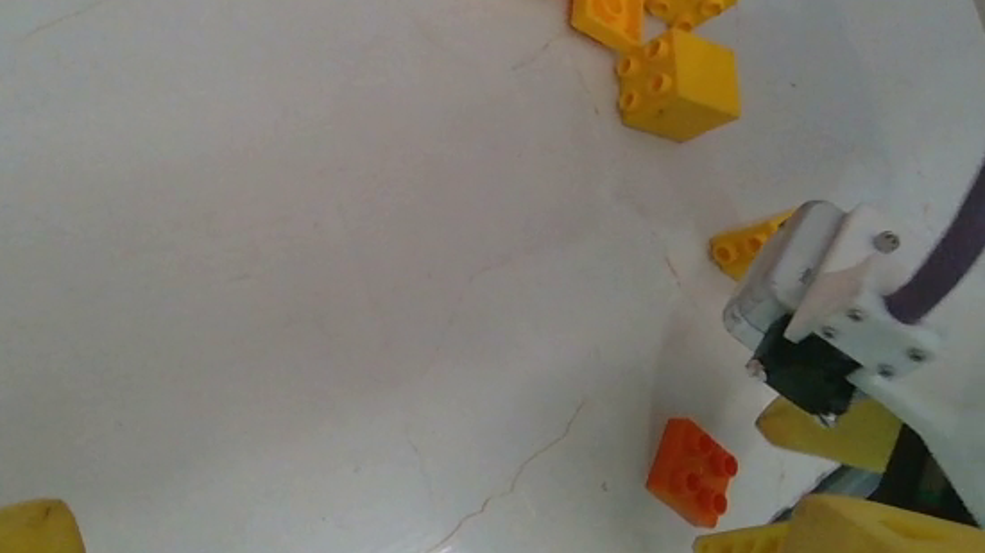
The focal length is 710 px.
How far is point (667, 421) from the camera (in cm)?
28.4
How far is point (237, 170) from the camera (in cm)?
21.5
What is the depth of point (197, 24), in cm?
21.8
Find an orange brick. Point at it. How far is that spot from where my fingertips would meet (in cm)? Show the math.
Where the fingertips would meet: at (431, 534), depth ~ 9.4 cm
Orange brick: at (692, 471), depth ~ 26.8 cm
Ahead = object depth - fingertip depth = 26.8 - 9.4 = 17.4 cm
Right of the fingertips ~ 10.2 cm
Down from the fingertips ~ 4.1 cm
Straight-line distance = sqrt(ahead**2 + right**2 + down**2) = sqrt(17.4**2 + 10.2**2 + 4.1**2) = 20.6 cm
